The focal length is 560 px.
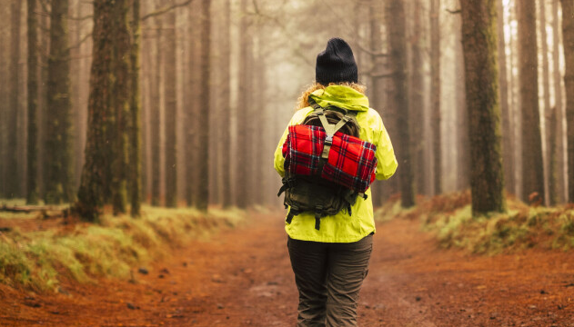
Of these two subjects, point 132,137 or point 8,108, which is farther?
point 8,108

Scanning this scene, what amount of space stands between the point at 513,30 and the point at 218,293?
28765 millimetres

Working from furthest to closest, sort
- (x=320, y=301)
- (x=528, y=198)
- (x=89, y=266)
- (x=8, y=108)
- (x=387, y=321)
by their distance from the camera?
(x=8, y=108) → (x=528, y=198) → (x=89, y=266) → (x=387, y=321) → (x=320, y=301)

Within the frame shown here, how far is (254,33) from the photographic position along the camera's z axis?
128 feet

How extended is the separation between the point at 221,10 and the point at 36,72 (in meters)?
16.7

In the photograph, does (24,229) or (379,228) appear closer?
(24,229)

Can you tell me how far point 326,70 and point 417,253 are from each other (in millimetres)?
10011

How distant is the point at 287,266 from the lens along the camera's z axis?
40.0 feet

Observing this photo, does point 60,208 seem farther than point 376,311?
Yes

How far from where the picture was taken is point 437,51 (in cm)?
2471

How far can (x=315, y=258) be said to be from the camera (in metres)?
3.64

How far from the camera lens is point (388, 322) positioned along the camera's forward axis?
630cm

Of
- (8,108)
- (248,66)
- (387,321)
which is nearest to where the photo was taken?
(387,321)

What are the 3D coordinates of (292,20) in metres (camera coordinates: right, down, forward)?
(0.37, -8.71, 34.11)

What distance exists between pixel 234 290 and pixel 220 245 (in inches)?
285

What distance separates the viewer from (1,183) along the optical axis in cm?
2971

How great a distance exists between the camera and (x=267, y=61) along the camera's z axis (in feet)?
163

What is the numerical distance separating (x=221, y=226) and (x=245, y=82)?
42.9 ft

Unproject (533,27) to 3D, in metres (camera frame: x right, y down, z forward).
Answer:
(6.94, -3.84, 15.15)

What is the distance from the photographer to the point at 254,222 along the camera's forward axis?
95.8 ft

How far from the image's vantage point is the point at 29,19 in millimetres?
19034

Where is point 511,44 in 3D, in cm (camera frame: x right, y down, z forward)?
(1309, -698, 3147)

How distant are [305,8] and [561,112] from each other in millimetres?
14994
